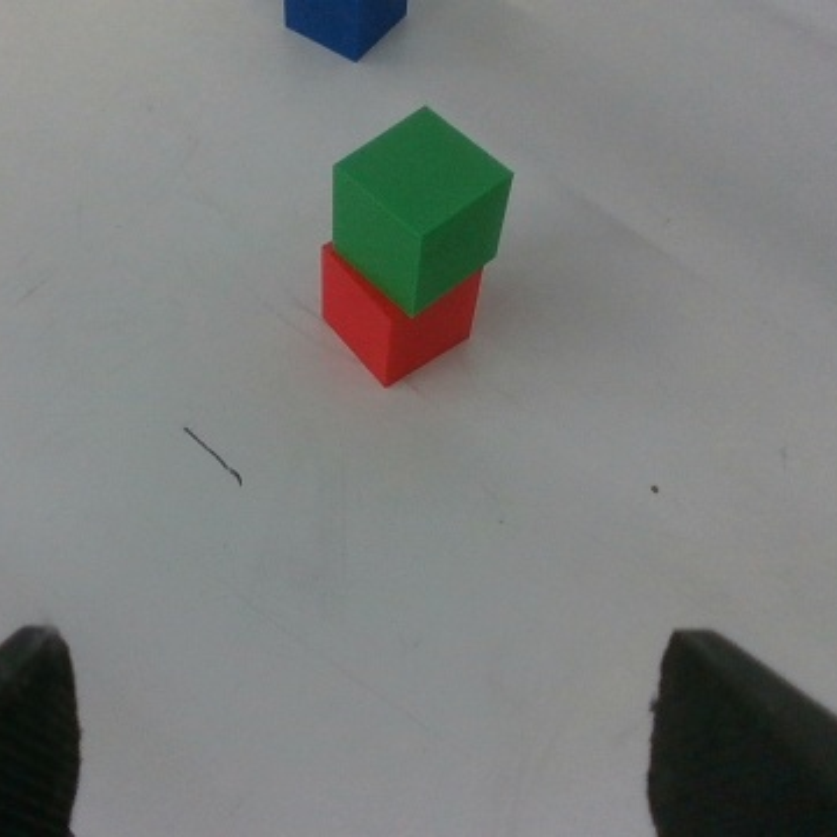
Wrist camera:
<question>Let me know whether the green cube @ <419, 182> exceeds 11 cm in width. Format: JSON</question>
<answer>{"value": false}</answer>
